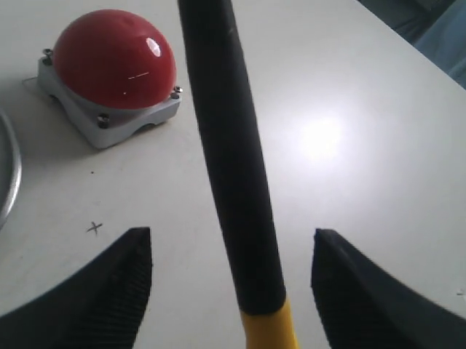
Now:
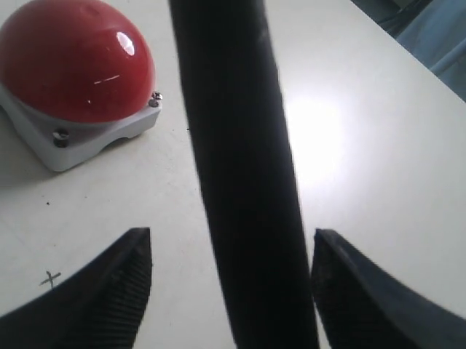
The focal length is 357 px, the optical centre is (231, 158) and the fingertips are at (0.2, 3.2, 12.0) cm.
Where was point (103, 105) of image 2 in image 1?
[134, 95]
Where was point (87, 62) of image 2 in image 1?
[123, 62]
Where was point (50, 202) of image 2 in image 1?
[94, 171]
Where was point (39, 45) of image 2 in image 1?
[87, 49]
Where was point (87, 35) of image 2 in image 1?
[123, 41]
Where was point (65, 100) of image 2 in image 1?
[106, 91]
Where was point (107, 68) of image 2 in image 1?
[139, 66]
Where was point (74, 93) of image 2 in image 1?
[113, 85]
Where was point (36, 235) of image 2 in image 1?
[83, 195]
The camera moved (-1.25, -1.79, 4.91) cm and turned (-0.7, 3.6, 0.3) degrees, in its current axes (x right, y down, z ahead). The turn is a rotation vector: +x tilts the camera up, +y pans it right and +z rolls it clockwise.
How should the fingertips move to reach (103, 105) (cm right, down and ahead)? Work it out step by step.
Same point in image 1: (134, 95)
Lens distortion: small
Without the rotation = (134, 95) rotated by (0.7, -3.6, -0.3) degrees = (109, 90)
Shift in y = 90 − 105 = -15 px
Pixels from centre = 90 − 158 = -68 px
Depth = (focal length × move down − pixels from centre × move ahead) ÷ shift = (357 × (-1.79) − (-68) × 4.91) ÷ (-15) = (-639.03 − (-333.88)) ÷ (-15) = -305.15 ÷ (-15) = 20.3 cm
Right of the camera = (x − centre x) × depth ÷ focal length = (103 − 231) × 20.3 ÷ 357 = -7.3 cm
Down from the camera = (y − centre y) × depth ÷ focal length = (105 − 158) × 20.3 ÷ 357 = -3.0 cm
From the fingertips = (right, down, depth) − fingertips = (-7.3, -3.0, 20.3) − (0.2, 3.2, 12.0) = (-7.5, -6.2, 8.3) cm
Between the fingers? no
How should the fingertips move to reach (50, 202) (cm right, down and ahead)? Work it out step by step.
Same point in image 1: (94, 171)
Lens distortion: small
Without the rotation = (94, 171) rotated by (0.7, -3.6, -0.3) degrees = (68, 168)
Shift in y = 168 − 202 = -34 px
Pixels from centre = 168 − 158 = 10 px
Depth = (focal length × move down − pixels from centre × move ahead) ÷ shift = (357 × (-1.79) − 10 × 4.91) ÷ (-34) = (-639.03 − 49.1) ÷ (-34) = -688.13 ÷ (-34) = 20.2 cm
Right of the camera = (x − centre x) × depth ÷ focal length = (50 − 231) × 20.2 ÷ 357 = -10.2 cm
Down from the camera = (y − centre y) × depth ÷ focal length = (202 − 158) × 20.2 ÷ 357 = 2.5 cm
From the fingertips = (right, down, depth) − fingertips = (-10.2, 2.5, 20.2) − (0.2, 3.2, 12.0) = (-10.4, -0.7, 8.2) cm
Between the fingers? no
